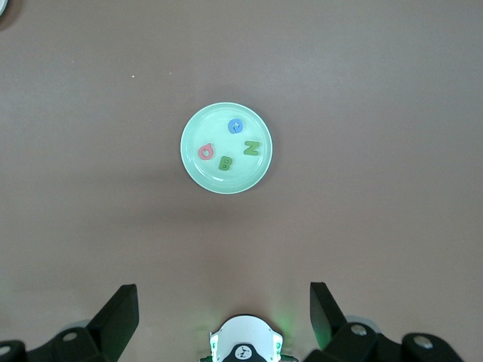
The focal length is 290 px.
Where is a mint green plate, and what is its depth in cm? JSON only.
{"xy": [225, 139], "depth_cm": 64.7}
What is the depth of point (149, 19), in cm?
60.2
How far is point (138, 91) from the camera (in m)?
0.635
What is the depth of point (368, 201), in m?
0.669
